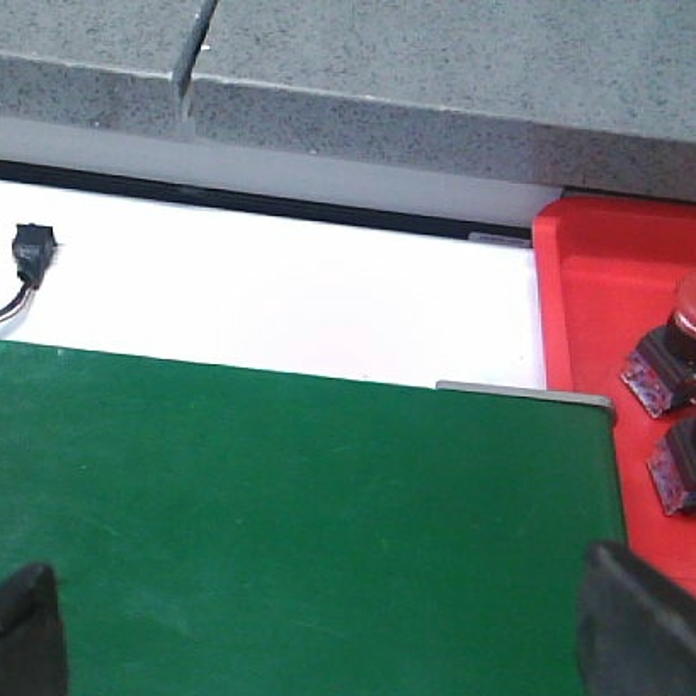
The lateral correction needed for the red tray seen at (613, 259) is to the right.
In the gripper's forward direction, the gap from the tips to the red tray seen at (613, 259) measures 408 millimetres.
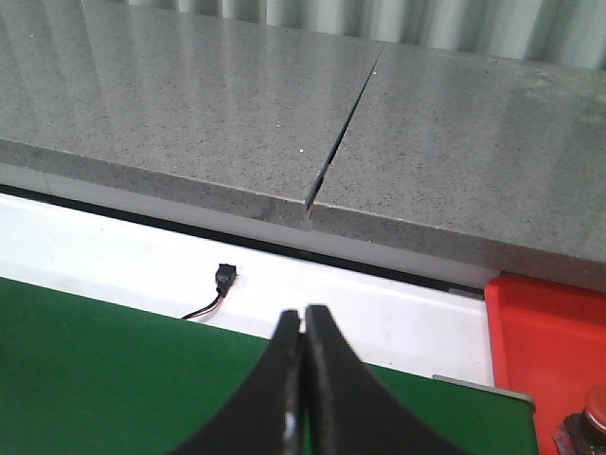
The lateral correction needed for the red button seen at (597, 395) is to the right.
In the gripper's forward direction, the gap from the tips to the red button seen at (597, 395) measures 197 millimetres.
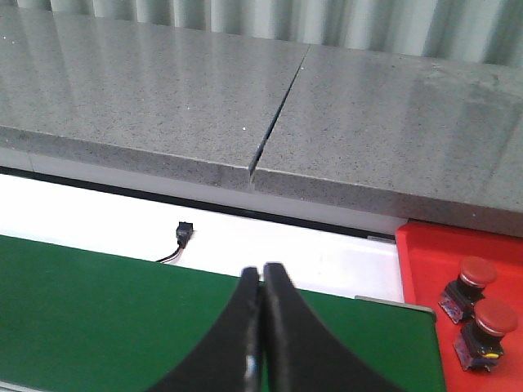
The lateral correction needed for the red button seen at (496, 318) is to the right.
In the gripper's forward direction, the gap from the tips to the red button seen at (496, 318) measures 223 millimetres.
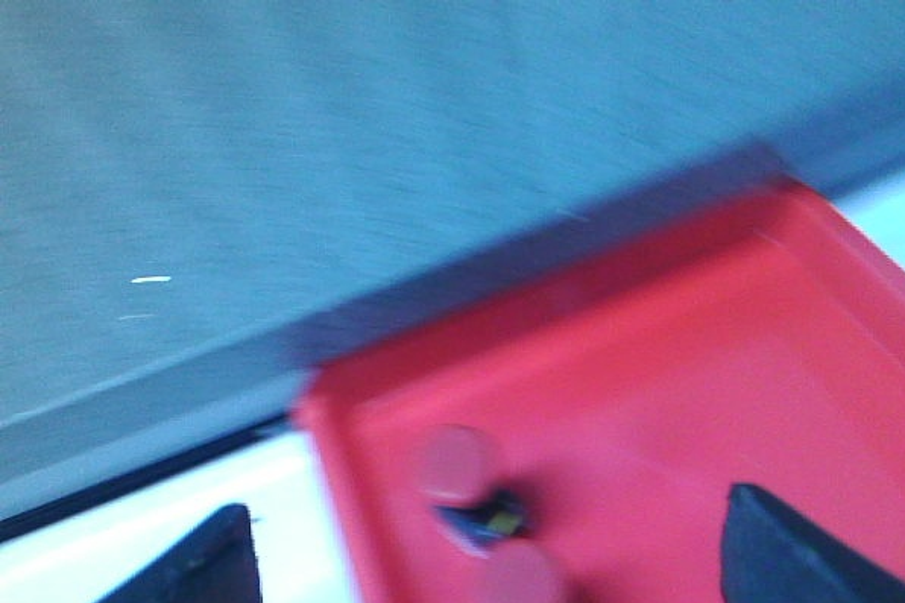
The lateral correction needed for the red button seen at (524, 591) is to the right.
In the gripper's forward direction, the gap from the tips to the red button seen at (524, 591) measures 136 millimetres.
